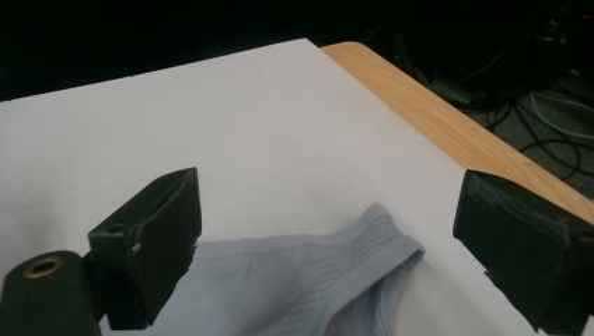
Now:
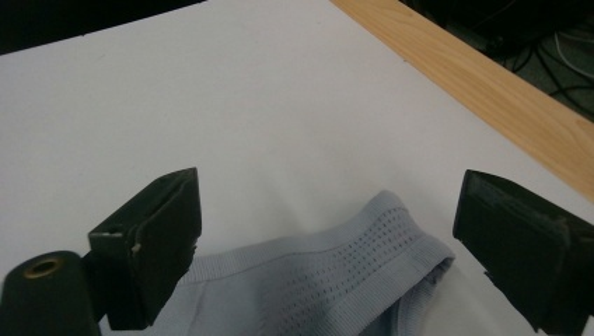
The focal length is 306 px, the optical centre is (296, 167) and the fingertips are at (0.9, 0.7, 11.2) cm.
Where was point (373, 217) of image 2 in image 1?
[367, 222]
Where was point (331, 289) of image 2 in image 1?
[332, 271]
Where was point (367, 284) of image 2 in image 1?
[362, 267]
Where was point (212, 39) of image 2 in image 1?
[238, 84]
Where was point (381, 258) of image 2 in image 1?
[373, 249]
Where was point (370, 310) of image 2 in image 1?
[360, 285]
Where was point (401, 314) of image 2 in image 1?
[384, 292]
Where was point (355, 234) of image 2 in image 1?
[354, 235]
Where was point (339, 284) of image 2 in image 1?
[340, 268]
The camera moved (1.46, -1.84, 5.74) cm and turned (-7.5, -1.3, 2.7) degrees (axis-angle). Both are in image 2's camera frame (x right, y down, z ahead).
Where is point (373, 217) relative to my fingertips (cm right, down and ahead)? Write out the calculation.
In image 1: (367, 222)
Lens distortion: small
Without the rotation = (367, 222) rotated by (7.5, 1.3, -2.7) degrees = (375, 178)
Shift in y = 178 - 217 = -39 px
Pixels from centre = 178 - 167 = 11 px
Depth = (focal length × move down - pixels from centre × move ahead) / shift = (306 × (-1.84) - 11 × 5.74) / (-39) = (-563.04 - 63.14) / (-39) = -626.18 / (-39) = 16.1 cm
Right of the camera = (x - centre x) × depth / focal length = (373 - 296) × 16.1 / 306 = 4.1 cm
Down from the camera = (y - centre y) × depth / focal length = (217 - 167) × 16.1 / 306 = 2.6 cm
From the fingertips = (right, down, depth) - fingertips = (4.1, 2.6, 16.1) - (0.9, 0.7, 11.2) = (3.2, 1.9, 4.9) cm
Would closing now pinch that exact spot? no
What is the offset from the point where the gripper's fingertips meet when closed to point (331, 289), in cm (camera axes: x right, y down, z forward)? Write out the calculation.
In image 1: (332, 271)
Lens distortion: small
Without the rotation = (332, 271) rotated by (7.5, 1.3, -2.7) degrees = (341, 226)
Shift in y = 226 - 289 = -63 px
Pixels from centre = 226 - 167 = 59 px
Depth = (focal length × move down - pixels from centre × move ahead) / shift = (306 × (-1.84) - 59 × 5.74) / (-63) = (-563.04 - 338.66) / (-63) = -901.7 / (-63) = 14.3 cm
Right of the camera = (x - centre x) × depth / focal length = (331 - 296) × 14.3 / 306 = 1.6 cm
Down from the camera = (y - centre y) × depth / focal length = (289 - 167) × 14.3 / 306 = 5.7 cm
From the fingertips = (right, down, depth) - fingertips = (1.6, 5.7, 14.3) - (0.9, 0.7, 11.2) = (0.7, 5.0, 3.1) cm
Would closing now pinch that exact spot? no
